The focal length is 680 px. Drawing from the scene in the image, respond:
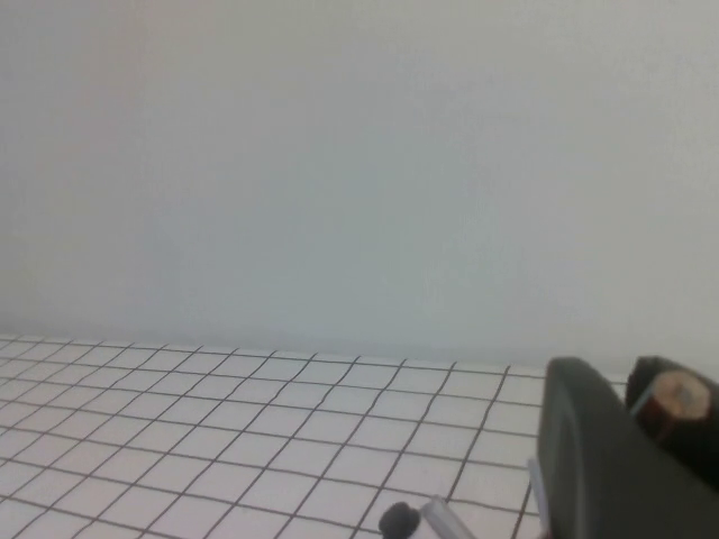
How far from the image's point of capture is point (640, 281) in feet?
1.709

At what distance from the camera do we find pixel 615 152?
491 millimetres

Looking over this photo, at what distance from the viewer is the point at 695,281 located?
50.5 cm

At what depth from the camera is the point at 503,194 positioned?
21.06 inches

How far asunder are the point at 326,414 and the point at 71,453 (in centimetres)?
21.9

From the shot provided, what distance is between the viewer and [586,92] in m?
0.482

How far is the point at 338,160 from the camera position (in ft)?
1.901

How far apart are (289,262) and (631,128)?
0.316 m

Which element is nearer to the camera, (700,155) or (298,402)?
(700,155)

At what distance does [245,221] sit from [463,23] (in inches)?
10.60

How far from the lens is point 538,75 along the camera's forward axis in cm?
49.0

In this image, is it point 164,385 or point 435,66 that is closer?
point 435,66

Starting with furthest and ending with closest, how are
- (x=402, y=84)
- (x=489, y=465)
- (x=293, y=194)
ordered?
(x=293, y=194) → (x=402, y=84) → (x=489, y=465)

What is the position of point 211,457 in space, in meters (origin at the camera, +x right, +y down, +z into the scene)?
(-0.108, 0.141, 0.532)

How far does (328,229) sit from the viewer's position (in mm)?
611

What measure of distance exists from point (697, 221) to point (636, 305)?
0.079 m

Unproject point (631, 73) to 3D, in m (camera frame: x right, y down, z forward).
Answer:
(0.192, -0.139, 0.466)

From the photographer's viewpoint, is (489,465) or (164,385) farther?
(164,385)

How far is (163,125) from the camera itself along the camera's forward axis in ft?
2.088

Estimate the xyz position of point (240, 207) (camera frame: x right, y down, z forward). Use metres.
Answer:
(-0.103, -0.066, 0.640)

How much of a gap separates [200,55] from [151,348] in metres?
0.331

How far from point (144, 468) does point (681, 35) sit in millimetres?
495

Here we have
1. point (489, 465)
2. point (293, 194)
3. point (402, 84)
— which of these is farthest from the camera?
point (293, 194)
